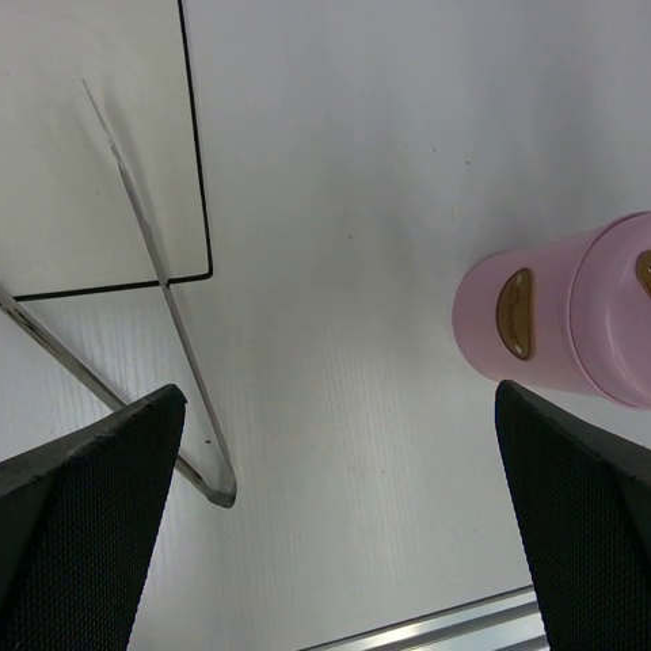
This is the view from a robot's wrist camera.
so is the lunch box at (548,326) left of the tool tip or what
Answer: nope
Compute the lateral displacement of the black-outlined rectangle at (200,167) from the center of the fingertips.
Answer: left: 3.7in
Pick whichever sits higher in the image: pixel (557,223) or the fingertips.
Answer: pixel (557,223)
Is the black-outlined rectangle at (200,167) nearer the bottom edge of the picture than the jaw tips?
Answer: nope
